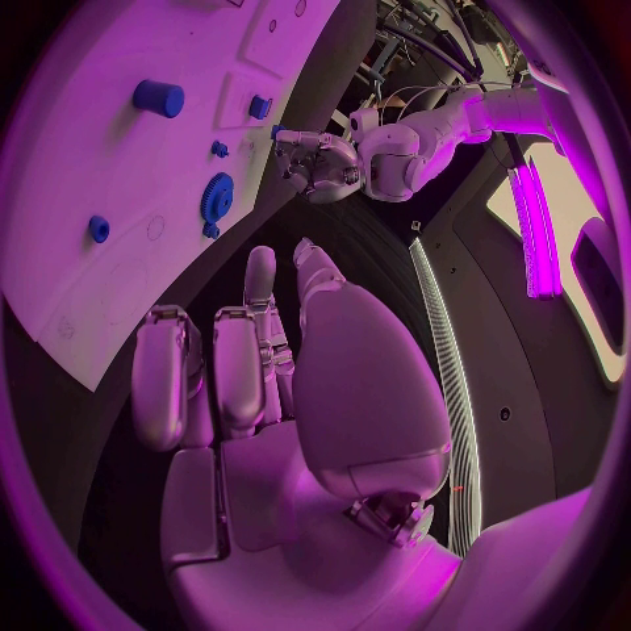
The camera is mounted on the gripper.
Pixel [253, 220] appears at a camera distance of 407 millimetres.
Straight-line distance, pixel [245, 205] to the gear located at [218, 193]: 135 millimetres.
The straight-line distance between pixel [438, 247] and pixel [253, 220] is 2510 millimetres.
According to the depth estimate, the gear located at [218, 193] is 189 millimetres from the camera.
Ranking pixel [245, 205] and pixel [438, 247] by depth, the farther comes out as pixel [438, 247].
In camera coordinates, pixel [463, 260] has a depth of 1490 millimetres.
